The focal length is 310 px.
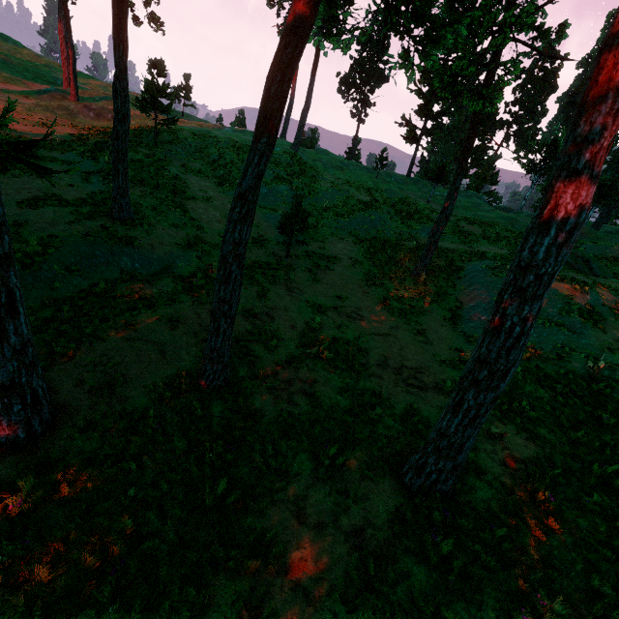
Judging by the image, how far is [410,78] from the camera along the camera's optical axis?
8383 millimetres

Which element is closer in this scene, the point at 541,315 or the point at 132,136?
the point at 541,315

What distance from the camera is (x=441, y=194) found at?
43.4 meters

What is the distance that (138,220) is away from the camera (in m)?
14.6

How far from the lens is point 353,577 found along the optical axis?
17.3 ft

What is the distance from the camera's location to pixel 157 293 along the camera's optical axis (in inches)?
448

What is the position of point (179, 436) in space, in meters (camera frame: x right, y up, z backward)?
(-2.89, -2.83, -6.89)

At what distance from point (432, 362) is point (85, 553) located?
11.0 m

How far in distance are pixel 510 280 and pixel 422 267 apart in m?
13.7

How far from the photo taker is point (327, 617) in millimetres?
4859

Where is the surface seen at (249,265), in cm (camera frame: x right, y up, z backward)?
(-305, 222, -1560)

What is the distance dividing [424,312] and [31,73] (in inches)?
2355

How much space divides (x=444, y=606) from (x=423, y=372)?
6.93m

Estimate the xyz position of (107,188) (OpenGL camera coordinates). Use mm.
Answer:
(-10812, 6508, -16594)

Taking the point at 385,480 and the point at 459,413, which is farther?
the point at 385,480

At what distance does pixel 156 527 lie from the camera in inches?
211

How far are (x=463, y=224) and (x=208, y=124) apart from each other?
111 ft

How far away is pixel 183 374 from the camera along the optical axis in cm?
834

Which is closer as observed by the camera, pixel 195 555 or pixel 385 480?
pixel 195 555

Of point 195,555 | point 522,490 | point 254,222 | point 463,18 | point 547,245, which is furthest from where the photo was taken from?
point 254,222

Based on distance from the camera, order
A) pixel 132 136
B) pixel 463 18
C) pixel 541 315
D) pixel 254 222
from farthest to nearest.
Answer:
pixel 132 136 → pixel 254 222 → pixel 541 315 → pixel 463 18

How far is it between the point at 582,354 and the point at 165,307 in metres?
15.2

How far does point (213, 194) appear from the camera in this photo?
22.7 meters
